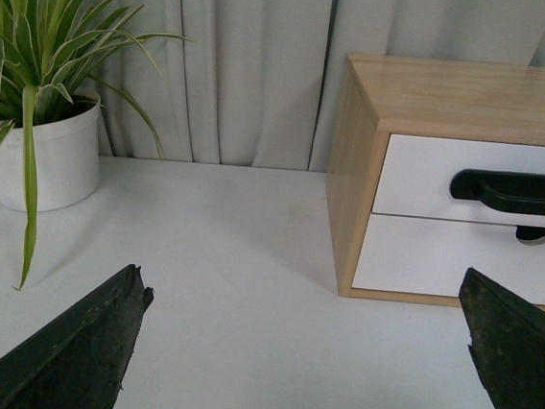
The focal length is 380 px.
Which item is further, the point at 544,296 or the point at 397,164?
the point at 544,296

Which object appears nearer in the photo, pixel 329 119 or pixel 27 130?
pixel 27 130

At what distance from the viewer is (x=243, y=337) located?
1.254 feet

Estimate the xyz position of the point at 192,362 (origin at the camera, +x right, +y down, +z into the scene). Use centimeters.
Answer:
(-7.5, 14.8, 35.4)

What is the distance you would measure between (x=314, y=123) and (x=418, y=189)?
12.07 inches

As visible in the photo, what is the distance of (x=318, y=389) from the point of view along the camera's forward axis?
340mm

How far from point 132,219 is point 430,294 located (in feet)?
1.292

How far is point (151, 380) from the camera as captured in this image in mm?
335

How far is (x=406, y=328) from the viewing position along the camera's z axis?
1.310 ft

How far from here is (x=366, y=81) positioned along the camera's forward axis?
41.8cm

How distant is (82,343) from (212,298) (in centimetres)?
36.1

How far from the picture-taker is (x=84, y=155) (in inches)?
20.96

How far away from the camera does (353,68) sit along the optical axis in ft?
1.548

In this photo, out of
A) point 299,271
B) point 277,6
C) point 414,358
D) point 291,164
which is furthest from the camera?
point 291,164

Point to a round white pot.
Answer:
(37,159)

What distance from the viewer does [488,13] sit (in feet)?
1.717

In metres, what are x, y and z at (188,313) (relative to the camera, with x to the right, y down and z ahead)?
(-0.089, 0.115, 0.402)

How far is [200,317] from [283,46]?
38.8cm
